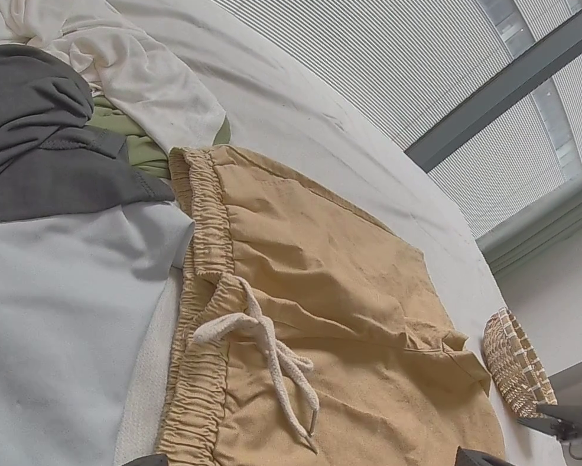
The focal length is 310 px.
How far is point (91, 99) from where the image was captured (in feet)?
0.741

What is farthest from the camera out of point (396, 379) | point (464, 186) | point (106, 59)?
point (464, 186)

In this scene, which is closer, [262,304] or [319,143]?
[262,304]

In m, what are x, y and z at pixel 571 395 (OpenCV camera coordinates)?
(2.052, 1.051, 1.478)

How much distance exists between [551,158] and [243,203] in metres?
1.795

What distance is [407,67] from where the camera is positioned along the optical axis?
120.4cm

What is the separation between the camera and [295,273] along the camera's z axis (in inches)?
9.40

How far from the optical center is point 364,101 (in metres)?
1.311

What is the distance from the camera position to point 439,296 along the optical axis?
52.7cm

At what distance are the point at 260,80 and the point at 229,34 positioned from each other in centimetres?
22.2

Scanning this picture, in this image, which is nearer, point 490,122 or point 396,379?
point 396,379

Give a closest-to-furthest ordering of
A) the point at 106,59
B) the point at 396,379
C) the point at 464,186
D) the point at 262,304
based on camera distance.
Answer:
the point at 262,304
the point at 106,59
the point at 396,379
the point at 464,186

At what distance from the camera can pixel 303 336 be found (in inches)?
9.27

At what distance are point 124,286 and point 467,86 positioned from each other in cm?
156.0

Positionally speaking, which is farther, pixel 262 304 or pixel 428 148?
pixel 428 148

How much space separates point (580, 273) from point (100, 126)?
2.269 m

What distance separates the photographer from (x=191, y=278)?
20.8cm

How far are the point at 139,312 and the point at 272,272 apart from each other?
0.102m

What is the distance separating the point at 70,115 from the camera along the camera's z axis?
19.2 centimetres

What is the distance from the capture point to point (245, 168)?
1.065 ft

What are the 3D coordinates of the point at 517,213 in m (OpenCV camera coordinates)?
(1.312, -0.175, 1.554)

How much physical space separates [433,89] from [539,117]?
54.2 centimetres

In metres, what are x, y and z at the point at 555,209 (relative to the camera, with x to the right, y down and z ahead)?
(1.494, -0.212, 1.424)
